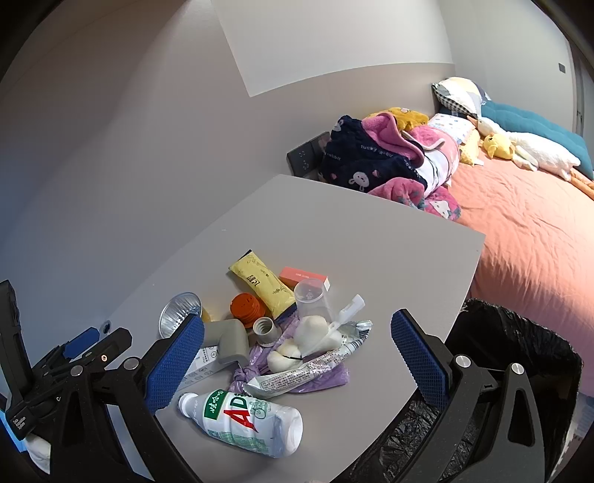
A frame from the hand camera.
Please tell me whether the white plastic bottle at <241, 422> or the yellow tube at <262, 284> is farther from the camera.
The yellow tube is deeper.
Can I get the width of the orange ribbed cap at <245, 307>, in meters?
Just about 0.036 m.
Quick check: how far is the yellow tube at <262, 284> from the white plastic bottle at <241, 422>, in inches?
Close to 6.9 in.
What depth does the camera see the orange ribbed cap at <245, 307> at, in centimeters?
26.7 cm, roughly.
